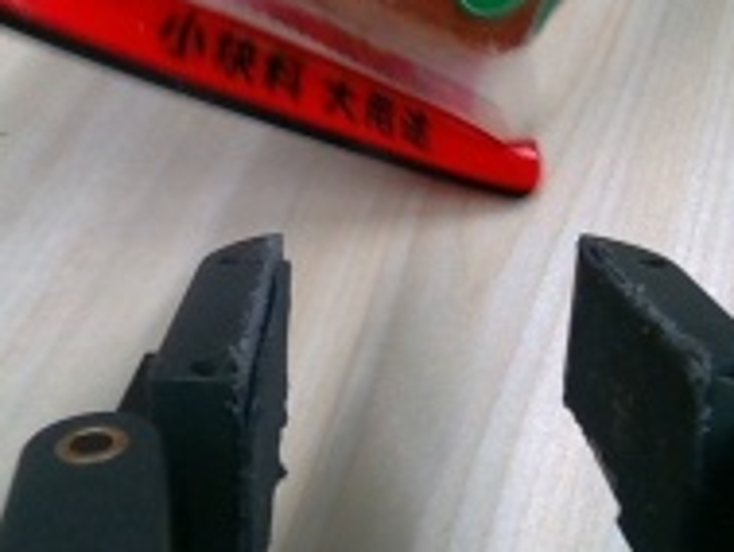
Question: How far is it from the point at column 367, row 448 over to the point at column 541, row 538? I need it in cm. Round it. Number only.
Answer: 3

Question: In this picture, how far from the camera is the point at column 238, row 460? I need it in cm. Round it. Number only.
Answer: 7

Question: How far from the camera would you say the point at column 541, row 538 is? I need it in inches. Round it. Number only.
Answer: 5

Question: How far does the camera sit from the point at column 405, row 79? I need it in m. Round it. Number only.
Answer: 0.14

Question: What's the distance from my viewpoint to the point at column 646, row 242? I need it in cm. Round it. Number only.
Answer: 17

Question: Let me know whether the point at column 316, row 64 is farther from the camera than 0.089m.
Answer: yes

